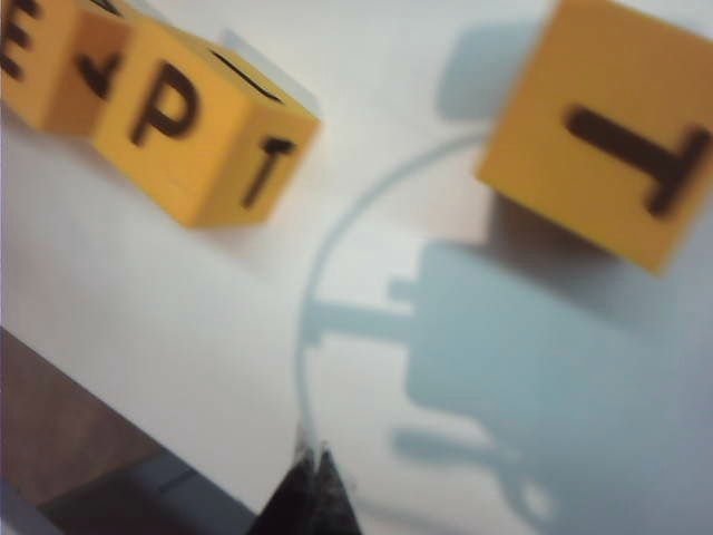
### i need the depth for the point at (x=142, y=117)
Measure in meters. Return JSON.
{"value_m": 0.174}

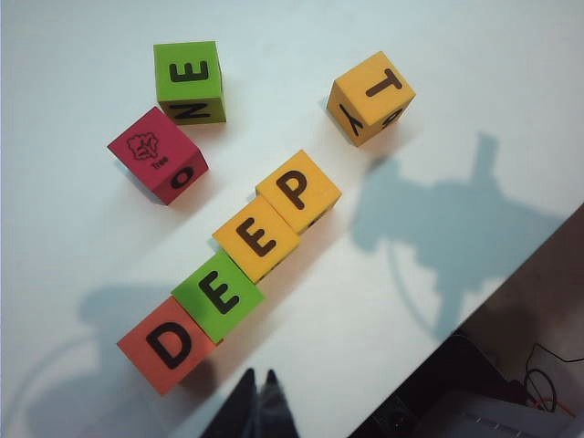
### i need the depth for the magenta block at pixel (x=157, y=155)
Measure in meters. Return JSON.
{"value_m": 0.326}

